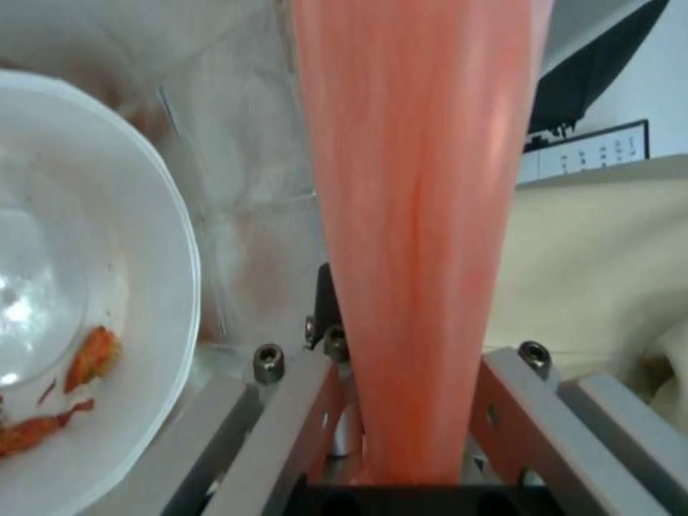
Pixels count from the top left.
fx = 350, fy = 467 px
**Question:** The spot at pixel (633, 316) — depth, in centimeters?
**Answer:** The camera is 54.4 centimeters from the spot at pixel (633, 316).

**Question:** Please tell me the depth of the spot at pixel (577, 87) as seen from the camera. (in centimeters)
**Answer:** The spot at pixel (577, 87) sits about 111.8 centimeters away.

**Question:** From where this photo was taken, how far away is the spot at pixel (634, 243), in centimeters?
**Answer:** The camera is 54.9 centimeters from the spot at pixel (634, 243).

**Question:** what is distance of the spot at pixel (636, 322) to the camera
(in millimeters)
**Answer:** Maybe 543 millimeters.

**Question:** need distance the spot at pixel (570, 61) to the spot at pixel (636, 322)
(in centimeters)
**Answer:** About 76.2 centimeters.

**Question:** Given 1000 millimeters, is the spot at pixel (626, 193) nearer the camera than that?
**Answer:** Yes

